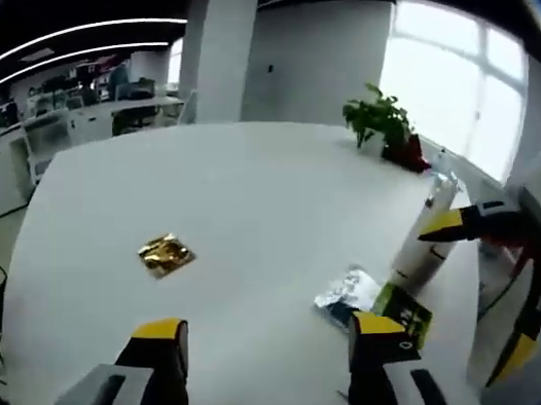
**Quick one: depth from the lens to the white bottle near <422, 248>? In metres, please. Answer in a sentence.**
The white bottle near <422, 248> has a depth from the camera of 0.229 metres.

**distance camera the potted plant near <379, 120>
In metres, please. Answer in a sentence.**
The camera is separated from the potted plant near <379, 120> by 0.871 metres.

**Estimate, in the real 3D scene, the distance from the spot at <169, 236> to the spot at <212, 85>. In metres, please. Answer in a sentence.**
The distance of the spot at <169, 236> from the spot at <212, 85> is about 2.741 metres.

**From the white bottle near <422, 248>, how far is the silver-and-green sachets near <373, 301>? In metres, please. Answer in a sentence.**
The silver-and-green sachets near <373, 301> lie at a distance from the white bottle near <422, 248> of about 0.095 metres.

